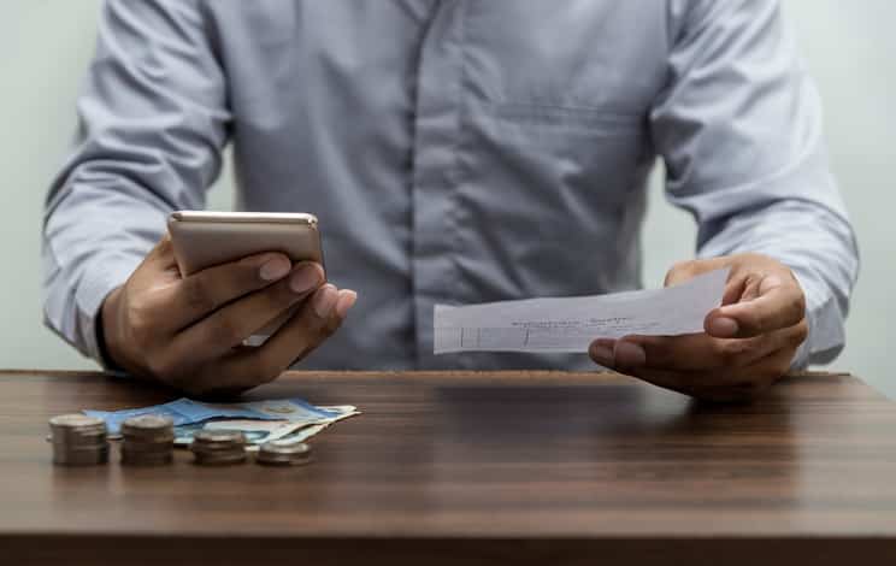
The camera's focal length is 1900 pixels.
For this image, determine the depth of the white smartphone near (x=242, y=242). 93.1 centimetres
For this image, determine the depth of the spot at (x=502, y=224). 138.1 centimetres
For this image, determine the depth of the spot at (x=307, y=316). 100.1 centimetres
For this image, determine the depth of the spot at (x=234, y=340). 99.8 centimetres
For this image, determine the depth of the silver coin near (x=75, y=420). 83.6 centimetres
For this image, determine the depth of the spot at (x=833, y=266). 122.8 centimetres
